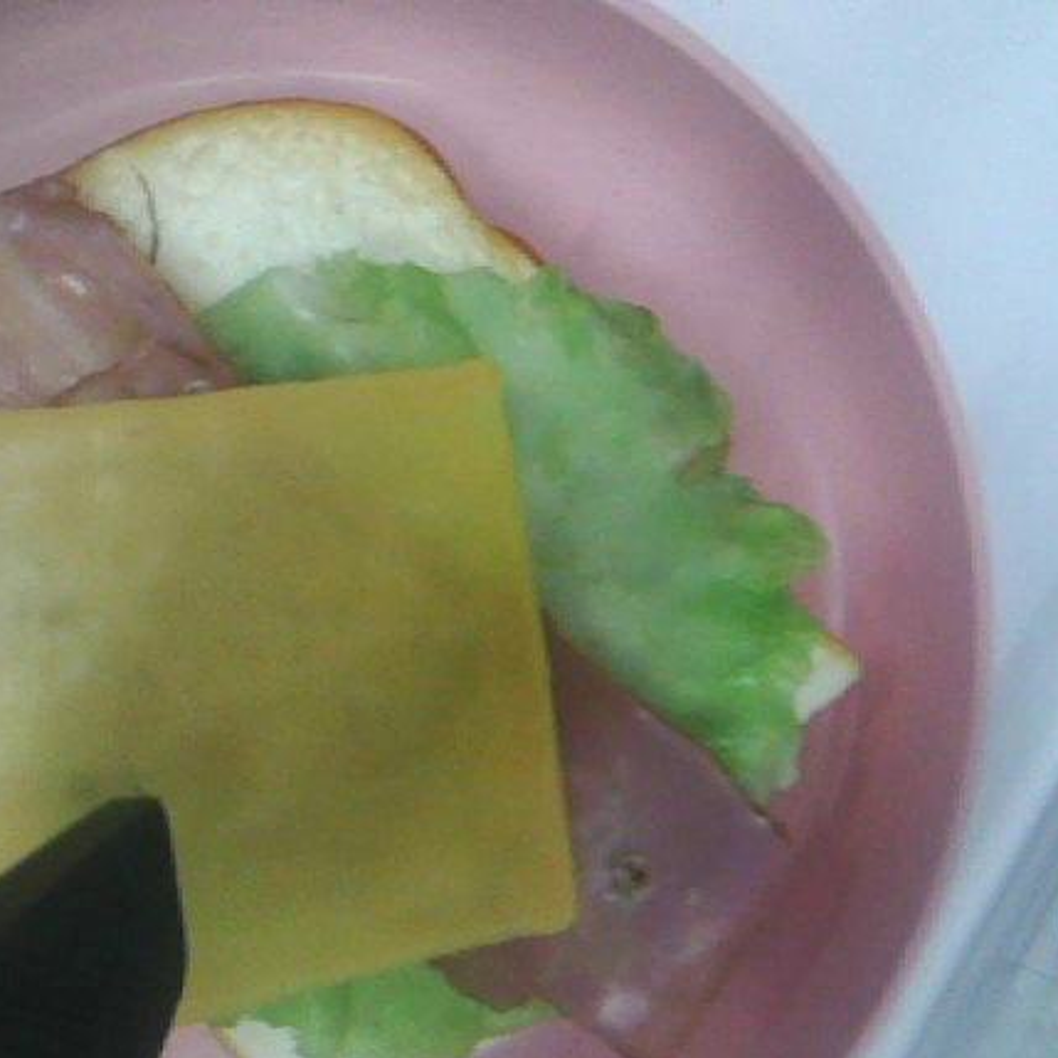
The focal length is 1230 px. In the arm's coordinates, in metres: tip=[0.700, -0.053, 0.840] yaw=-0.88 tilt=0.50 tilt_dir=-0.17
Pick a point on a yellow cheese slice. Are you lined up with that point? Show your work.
Yellow cheese slice: at (247, 605)
Where the gripper would land: (474, 772)
Gap right in the image ≈ -0.028 m
Gap up in the image ≈ 0.022 m
Image right, in the arm's axes = (cos(yaw), sin(yaw)) = (cos(-0.88), sin(-0.88)) = (0.637, -0.771)
Image up, in the arm's axes = (-sin(yaw), cos(yaw)) = (0.771, 0.637)
Move = gap right * image right + gap up * image up = -0.028 * (0.637, -0.771) + 0.022 * (0.771, 0.637) = (-0.001, 0.036) m
Goal = tip + move = (0.700, -0.053) + (-0.001, 0.036) = (0.699, -0.017) m
Distance to move = sqrt((-0.001)^2 + 0.036^2) = 0.036 m
Lined up (within 0.02 m)? 0.036 >= 0.02, so no
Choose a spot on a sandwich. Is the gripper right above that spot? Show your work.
Sandwich: at (405, 479)
Where the gripper would land: (474, 772)
Gap right in the image ≈ -0.009 m
Gap up in the image ≈ 0.037 m
Image right, in the arm's axes = (cos(yaw), sin(yaw)) = (cos(-0.88), sin(-0.88)) = (0.637, -0.771)
Image up, in the arm's axes = (-sin(yaw), cos(yaw)) = (0.771, 0.637)
Move = gap right * image right + gap up * image up = -0.009 * (0.637, -0.771) + 0.037 * (0.771, 0.637) = (0.023, 0.031) m
Goal = tip + move = (0.700, -0.053) + (0.023, 0.031) = (0.723, -0.022) m
Distance to move = sqrt(0.023^2 + 0.031^2) = 0.039 m
Lined up (within 0.02 m)? 0.039 >= 0.02, so no
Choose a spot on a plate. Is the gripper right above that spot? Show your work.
Plate: at (588, 122)
Where the gripper would land: (474, 772)
Gap right in the image ≈ 0.025 m
Gap up in the image ≈ 0.093 m
Image right, in the arm's axes = (cos(yaw), sin(yaw)) = (cos(-0.88), sin(-0.88)) = (0.637, -0.771)
Image up, in the arm's axes = (-sin(yaw), cos(yaw)) = (0.771, 0.637)
Move = gap right * image right + gap up * image up = 0.025 * (0.637, -0.771) + 0.093 * (0.771, 0.637) = (0.088, 0.040) m
Goal = tip + move = (0.700, -0.053) + (0.088, 0.040) = (0.788, -0.013) m
Distance to move = sqrt(0.088^2 + 0.040^2) = 0.097 m
Lined up (within 0.02 m)? 0.097 >= 0.02, so no
